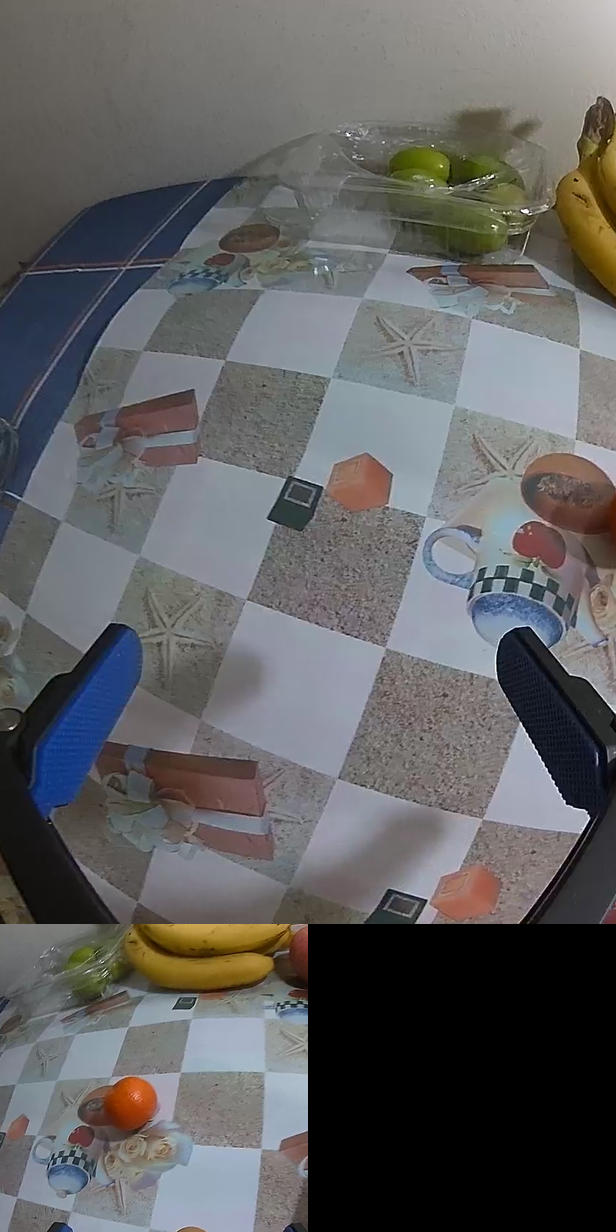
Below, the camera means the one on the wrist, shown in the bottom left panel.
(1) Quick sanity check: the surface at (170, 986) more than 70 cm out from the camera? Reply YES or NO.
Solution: NO
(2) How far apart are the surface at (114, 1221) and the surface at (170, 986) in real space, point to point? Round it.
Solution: 24 cm
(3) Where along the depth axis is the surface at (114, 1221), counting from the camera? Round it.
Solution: 18 cm
